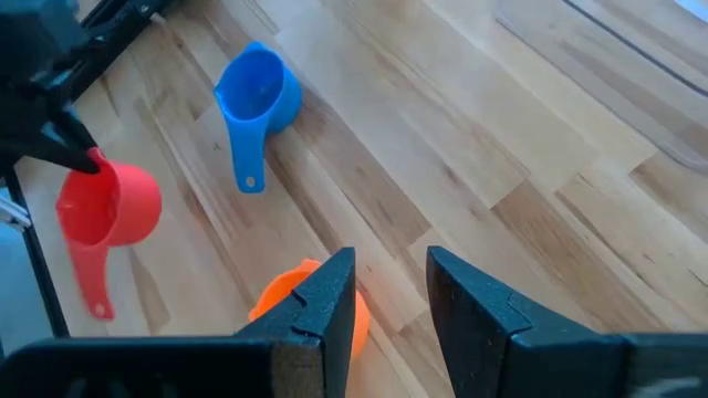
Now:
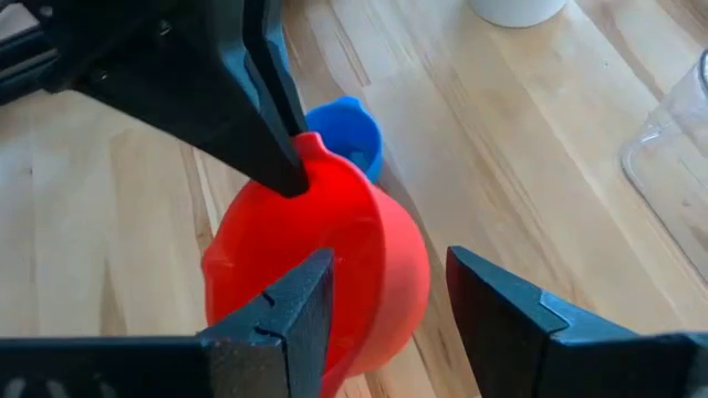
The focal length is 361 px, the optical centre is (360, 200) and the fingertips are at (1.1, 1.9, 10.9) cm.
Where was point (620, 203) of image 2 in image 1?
[500, 49]
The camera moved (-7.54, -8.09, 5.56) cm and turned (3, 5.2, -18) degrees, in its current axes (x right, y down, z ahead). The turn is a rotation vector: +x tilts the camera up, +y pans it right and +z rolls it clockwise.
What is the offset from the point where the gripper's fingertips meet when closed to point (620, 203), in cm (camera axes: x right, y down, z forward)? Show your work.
Same point in image 1: (500, 49)
Lens distortion: small
Corrected for the turn = (500, 49) rotated by (-3, -5.2, 18) degrees = (496, 118)
Parallax in x = 496 - 620 = -124 px
Pixels from centre = 496 - 360 = 136 px
Depth = (focal length · move right - pixels from centre · move ahead) / parallax = (361 · (-7.54) - 136 · 5.56) / (-124) = (-2721.94 - 756.16) / (-124) = -3478.1 / (-124) = 28.0 cm
Right of the camera ≈ 20.3 cm
Down from the camera ≈ 0.3 cm
From the fingertips = (right, down, depth) - fingertips = (20.3, 0.3, 28.0) - (1.1, 1.9, 10.9) = (19.2, -1.6, 17.1) cm
Between the fingers? no
